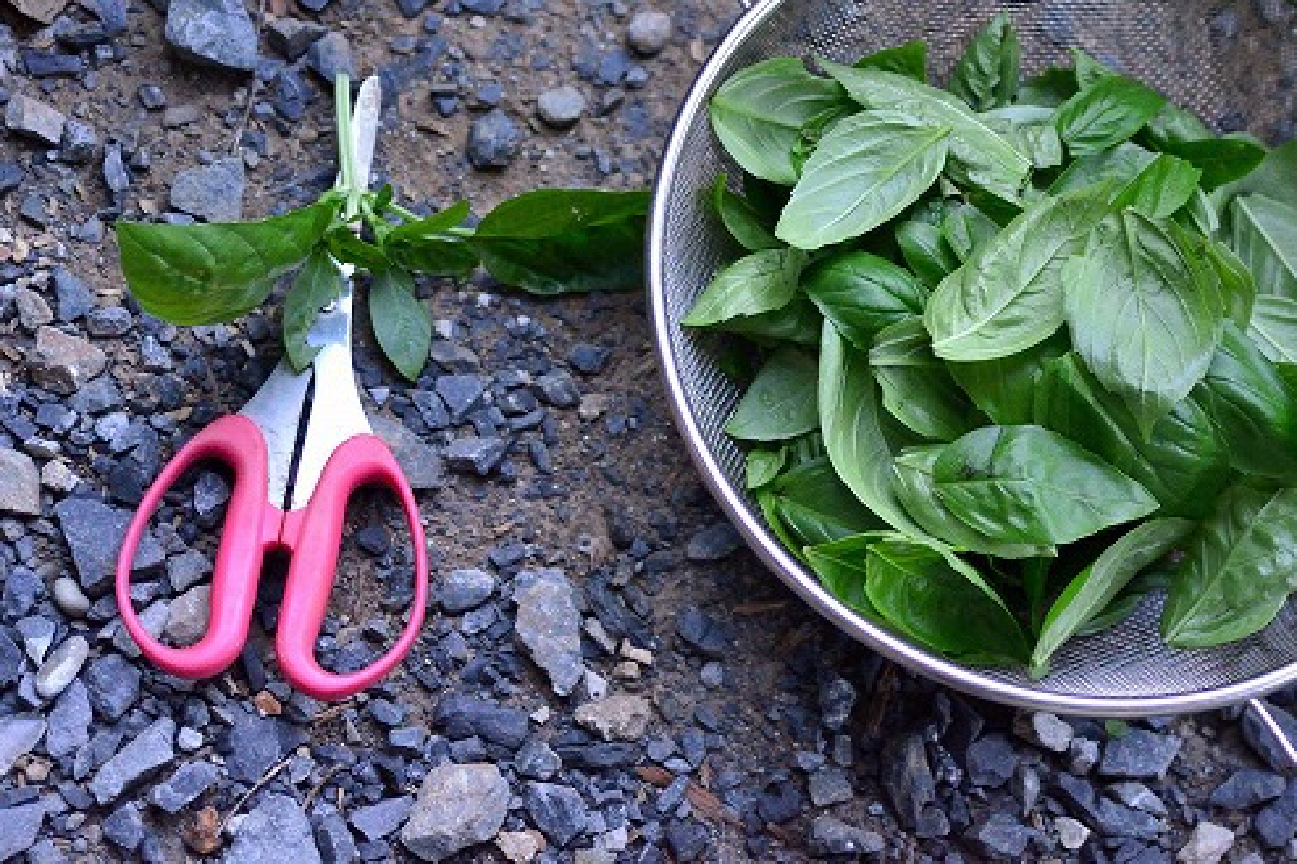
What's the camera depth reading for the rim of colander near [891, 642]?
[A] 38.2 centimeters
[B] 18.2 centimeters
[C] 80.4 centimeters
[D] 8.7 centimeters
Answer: [C] 80.4 centimeters
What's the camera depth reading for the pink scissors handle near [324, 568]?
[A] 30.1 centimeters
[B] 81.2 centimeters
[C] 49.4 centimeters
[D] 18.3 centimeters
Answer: [B] 81.2 centimeters
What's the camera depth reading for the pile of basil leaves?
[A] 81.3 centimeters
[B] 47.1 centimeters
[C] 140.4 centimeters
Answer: [A] 81.3 centimeters
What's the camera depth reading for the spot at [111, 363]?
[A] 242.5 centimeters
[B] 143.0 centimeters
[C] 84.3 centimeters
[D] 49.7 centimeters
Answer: [C] 84.3 centimeters
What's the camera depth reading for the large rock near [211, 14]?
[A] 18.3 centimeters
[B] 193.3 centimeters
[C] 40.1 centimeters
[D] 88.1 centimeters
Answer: [D] 88.1 centimeters
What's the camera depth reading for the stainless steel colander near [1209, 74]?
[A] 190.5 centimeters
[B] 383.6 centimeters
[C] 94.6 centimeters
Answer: [C] 94.6 centimeters
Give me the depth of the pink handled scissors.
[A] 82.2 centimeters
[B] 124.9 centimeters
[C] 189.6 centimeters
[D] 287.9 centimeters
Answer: [A] 82.2 centimeters
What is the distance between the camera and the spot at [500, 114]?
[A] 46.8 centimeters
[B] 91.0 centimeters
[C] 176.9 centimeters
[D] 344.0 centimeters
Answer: [B] 91.0 centimeters
